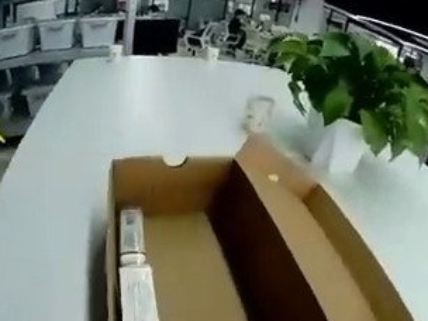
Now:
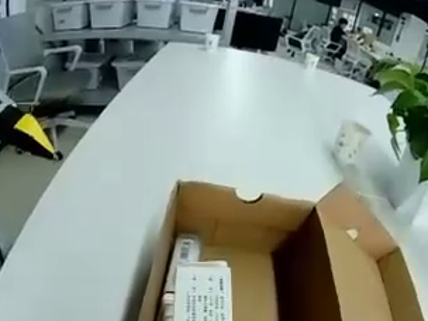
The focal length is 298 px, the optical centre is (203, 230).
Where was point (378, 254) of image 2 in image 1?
[302, 192]
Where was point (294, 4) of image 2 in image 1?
[190, 4]
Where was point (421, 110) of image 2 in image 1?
[317, 70]
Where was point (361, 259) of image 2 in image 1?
[288, 199]
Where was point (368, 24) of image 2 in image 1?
[265, 11]
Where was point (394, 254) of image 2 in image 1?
[317, 190]
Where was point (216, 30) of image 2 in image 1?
[117, 41]
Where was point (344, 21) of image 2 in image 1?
[240, 12]
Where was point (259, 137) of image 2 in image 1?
[174, 124]
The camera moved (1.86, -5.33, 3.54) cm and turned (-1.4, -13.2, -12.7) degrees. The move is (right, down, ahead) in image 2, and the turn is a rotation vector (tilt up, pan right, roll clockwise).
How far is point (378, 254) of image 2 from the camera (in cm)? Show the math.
In image 1: (302, 192)
Lens distortion: too large to triangulate
Depth by eye ≈ 35.8 cm
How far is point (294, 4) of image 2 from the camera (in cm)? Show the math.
In image 1: (190, 4)
Lens distortion: too large to triangulate
Depth by eye ≈ 437.4 cm
